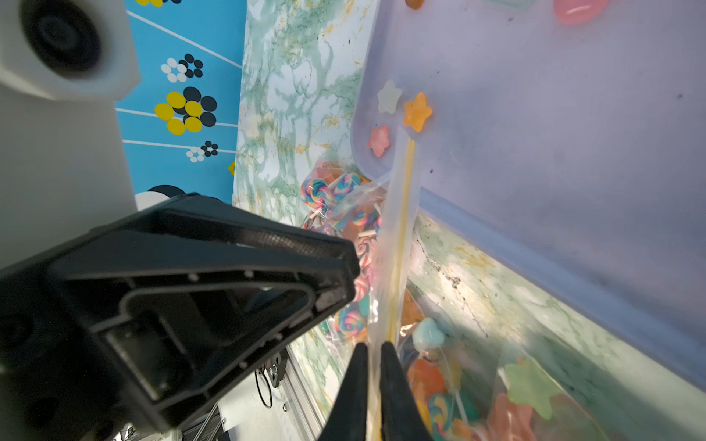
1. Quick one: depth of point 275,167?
35.2 cm
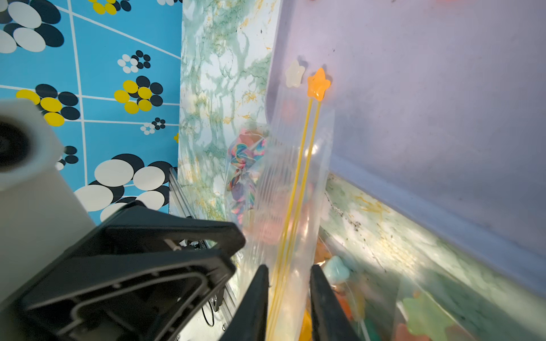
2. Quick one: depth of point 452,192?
9.8 cm
